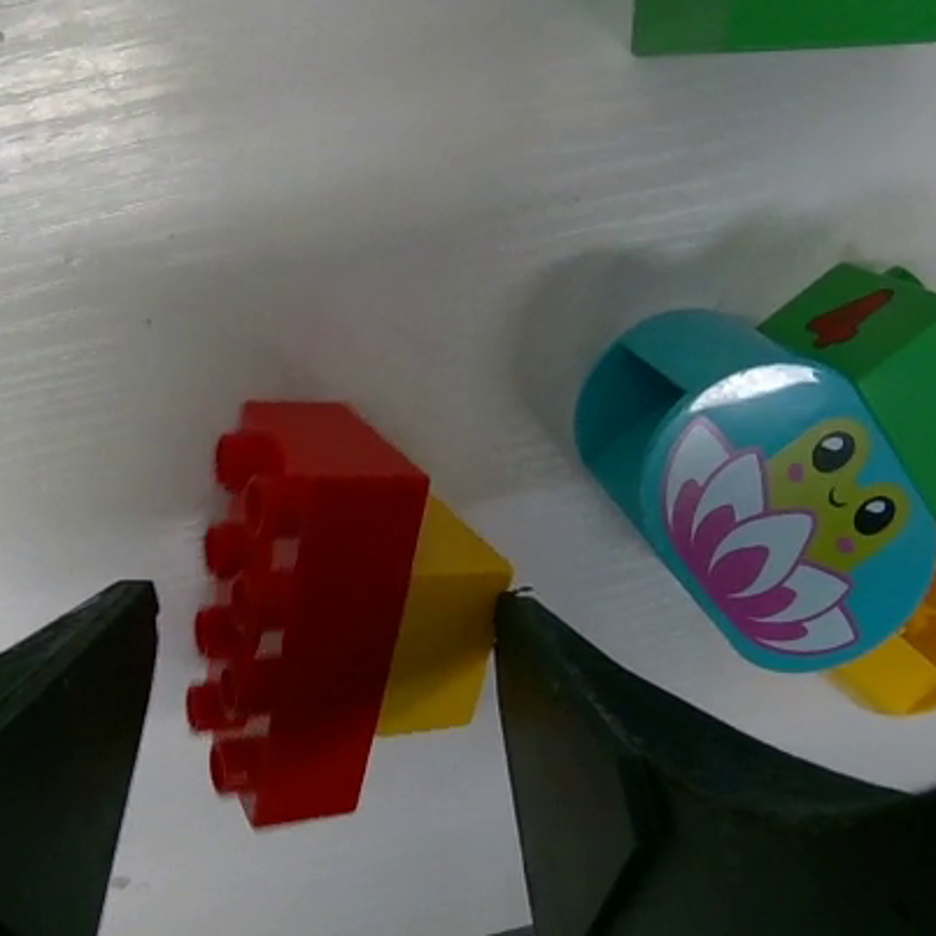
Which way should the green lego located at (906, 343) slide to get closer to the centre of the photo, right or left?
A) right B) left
B) left
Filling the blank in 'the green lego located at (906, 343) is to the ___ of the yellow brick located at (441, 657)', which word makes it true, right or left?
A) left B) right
B) right
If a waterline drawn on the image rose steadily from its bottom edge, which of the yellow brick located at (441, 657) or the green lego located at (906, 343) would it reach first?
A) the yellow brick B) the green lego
A) the yellow brick
